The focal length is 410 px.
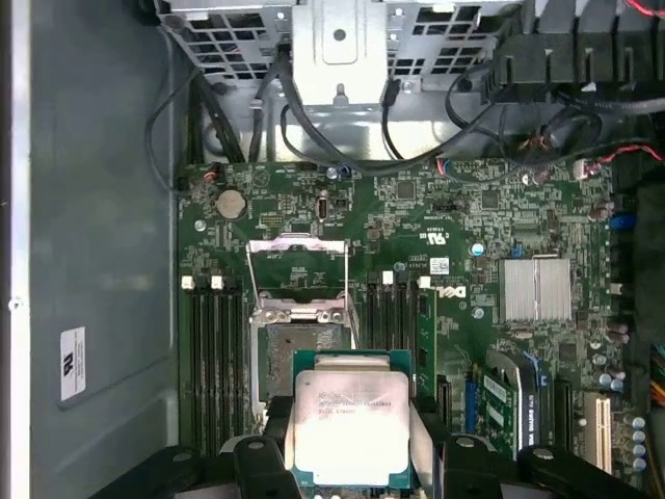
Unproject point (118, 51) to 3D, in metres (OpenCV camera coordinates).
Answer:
(-0.115, -0.110, 0.222)

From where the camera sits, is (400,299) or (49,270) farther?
(400,299)

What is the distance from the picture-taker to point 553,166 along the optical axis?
0.931 feet

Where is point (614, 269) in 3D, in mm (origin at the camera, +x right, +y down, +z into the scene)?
(194, 11, 278)

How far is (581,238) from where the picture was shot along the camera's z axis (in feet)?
0.927

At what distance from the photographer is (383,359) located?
0.162 m

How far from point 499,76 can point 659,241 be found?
5.54 inches

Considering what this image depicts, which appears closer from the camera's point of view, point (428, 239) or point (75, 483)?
point (75, 483)

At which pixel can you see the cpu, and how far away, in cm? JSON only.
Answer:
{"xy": [350, 417], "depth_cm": 15.3}

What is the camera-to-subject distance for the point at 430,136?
0.991 feet

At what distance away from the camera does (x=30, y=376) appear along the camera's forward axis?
0.482 ft

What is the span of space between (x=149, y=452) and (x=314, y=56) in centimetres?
25.5

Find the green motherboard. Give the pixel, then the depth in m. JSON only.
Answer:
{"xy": [487, 208], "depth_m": 0.286}

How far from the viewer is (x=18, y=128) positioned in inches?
5.78

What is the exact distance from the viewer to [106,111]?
210 mm

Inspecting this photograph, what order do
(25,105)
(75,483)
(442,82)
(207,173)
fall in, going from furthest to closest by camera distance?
(442,82)
(207,173)
(75,483)
(25,105)

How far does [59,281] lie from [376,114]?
0.228 metres

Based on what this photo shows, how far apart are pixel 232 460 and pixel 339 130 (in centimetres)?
24.7

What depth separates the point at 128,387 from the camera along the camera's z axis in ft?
0.759
